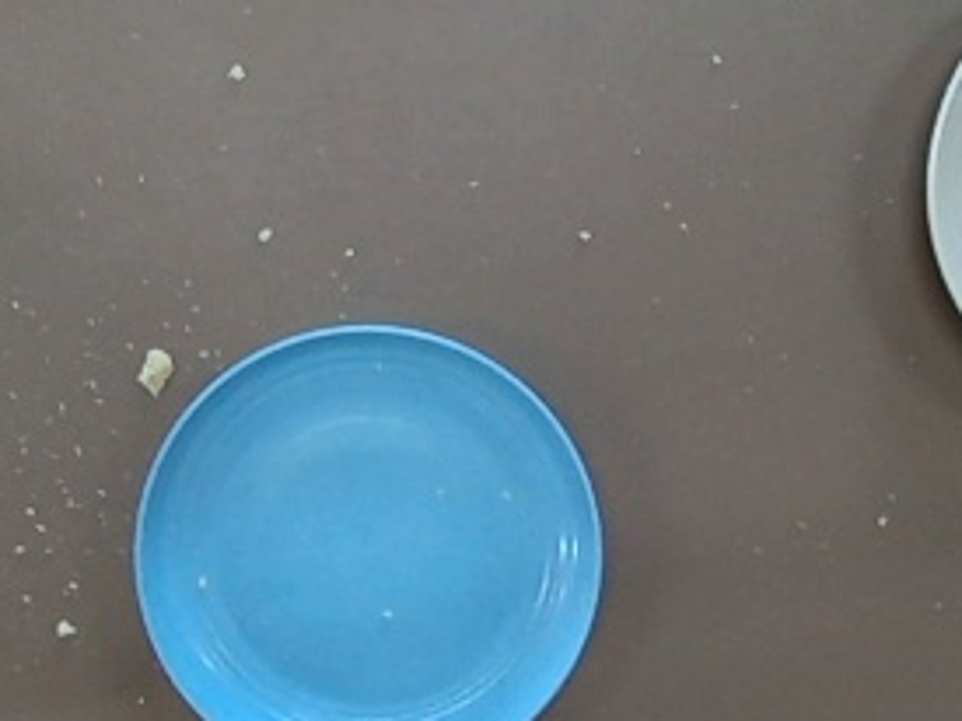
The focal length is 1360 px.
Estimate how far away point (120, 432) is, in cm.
59.1
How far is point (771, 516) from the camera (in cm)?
59.3
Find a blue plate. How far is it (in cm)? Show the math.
Position in the image: (372, 523)
Endpoints: (138, 554), (599, 554)
Apparent size = 599 - 138 = 461 px
Actual size ≈ 19.6 cm
Depth = focal length × actual size / apparent size = 1360 × 19.6 / 461 = 57.8 cm
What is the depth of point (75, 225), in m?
0.581
